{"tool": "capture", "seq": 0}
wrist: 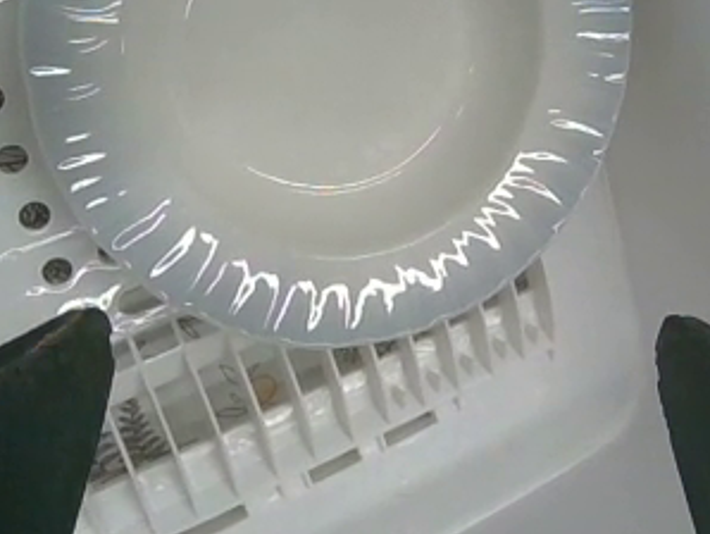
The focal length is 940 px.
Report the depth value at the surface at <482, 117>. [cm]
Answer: 30.6 cm
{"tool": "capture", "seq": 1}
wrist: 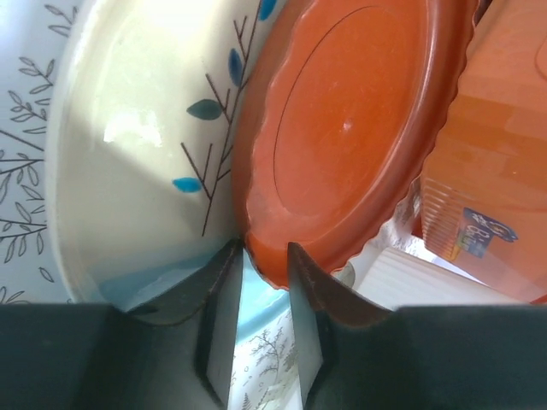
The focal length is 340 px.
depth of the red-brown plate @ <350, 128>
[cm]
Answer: 16.4 cm
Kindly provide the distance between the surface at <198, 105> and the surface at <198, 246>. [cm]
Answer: 5.6 cm
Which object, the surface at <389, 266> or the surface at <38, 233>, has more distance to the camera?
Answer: The surface at <389, 266>
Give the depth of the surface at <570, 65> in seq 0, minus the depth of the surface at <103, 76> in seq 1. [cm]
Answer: 21.7 cm
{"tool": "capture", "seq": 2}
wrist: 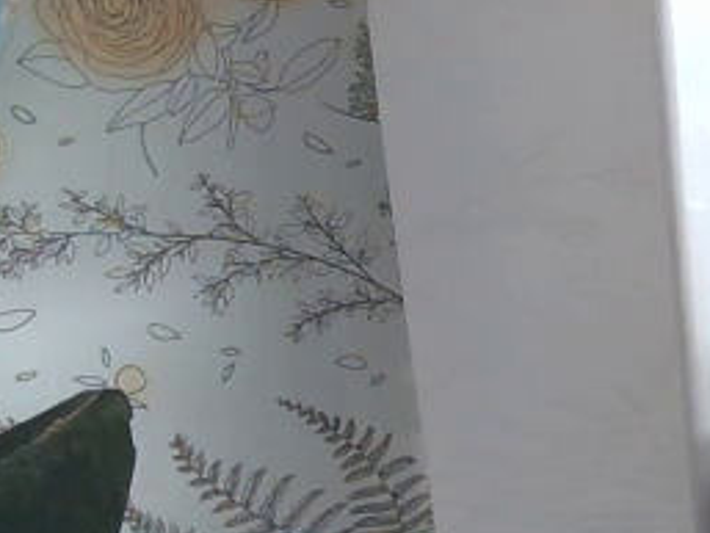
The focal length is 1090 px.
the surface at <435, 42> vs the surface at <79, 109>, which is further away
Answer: The surface at <79, 109>
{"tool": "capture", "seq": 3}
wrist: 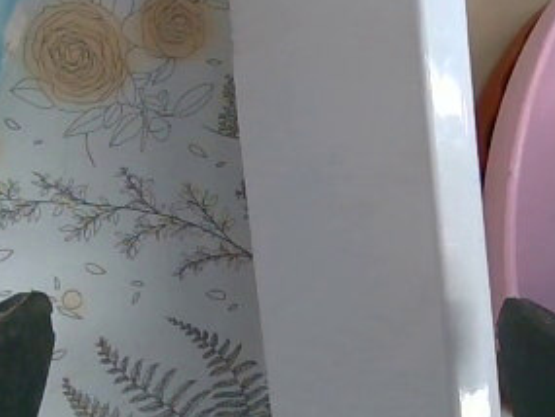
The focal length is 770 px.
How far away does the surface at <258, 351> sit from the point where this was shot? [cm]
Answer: 32.3 cm
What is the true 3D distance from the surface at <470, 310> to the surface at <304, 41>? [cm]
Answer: 9.8 cm
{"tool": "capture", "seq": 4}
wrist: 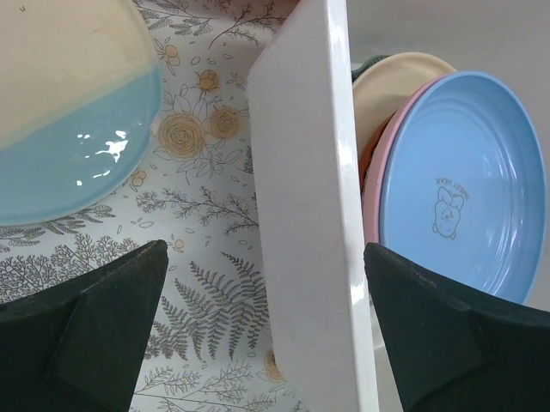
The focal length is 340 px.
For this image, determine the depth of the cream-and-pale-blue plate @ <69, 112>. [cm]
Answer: 25.0 cm
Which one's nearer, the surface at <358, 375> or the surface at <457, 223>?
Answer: The surface at <358, 375>
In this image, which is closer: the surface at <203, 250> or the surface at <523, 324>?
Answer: The surface at <523, 324>
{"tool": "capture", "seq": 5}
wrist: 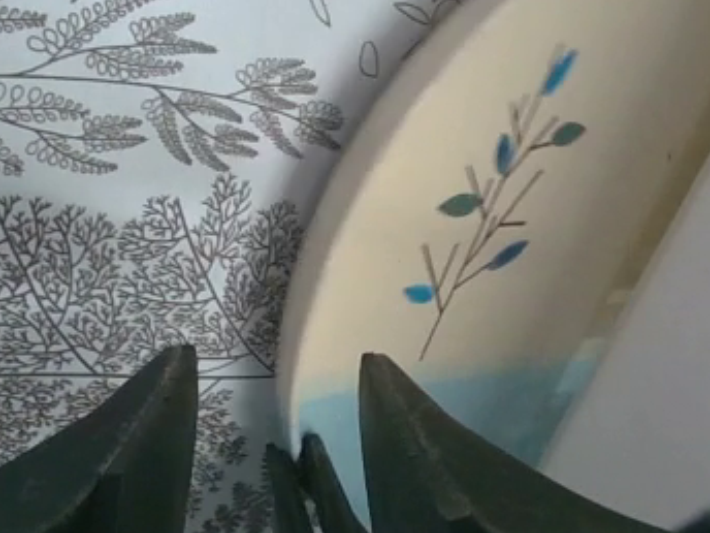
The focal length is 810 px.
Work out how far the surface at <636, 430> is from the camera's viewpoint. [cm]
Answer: 25.0 cm
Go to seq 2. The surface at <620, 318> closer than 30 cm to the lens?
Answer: Yes
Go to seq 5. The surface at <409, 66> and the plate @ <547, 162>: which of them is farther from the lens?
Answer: The plate @ <547, 162>
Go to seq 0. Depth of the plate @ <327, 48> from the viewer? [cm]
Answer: 29.8 cm
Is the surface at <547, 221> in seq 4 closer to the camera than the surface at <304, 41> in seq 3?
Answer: No
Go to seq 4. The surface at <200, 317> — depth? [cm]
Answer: 29.8 cm
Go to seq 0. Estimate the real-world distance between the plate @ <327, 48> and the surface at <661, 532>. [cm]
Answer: 21.1 cm
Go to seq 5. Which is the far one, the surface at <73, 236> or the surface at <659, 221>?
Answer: The surface at <659, 221>
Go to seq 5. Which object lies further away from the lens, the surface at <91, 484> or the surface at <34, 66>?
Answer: The surface at <34, 66>
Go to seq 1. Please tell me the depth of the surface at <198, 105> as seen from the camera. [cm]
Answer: 10.5 cm
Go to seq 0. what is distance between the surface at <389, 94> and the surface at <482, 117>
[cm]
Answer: 3.2 cm
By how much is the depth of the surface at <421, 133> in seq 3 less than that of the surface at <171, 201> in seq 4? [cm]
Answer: 12.5 cm
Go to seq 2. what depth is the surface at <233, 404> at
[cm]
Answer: 28.4 cm
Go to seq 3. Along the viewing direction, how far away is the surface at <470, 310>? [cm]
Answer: 16.0 cm
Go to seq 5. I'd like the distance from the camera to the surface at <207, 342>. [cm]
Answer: 19.2 cm
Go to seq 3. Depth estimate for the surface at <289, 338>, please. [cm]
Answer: 26.5 cm
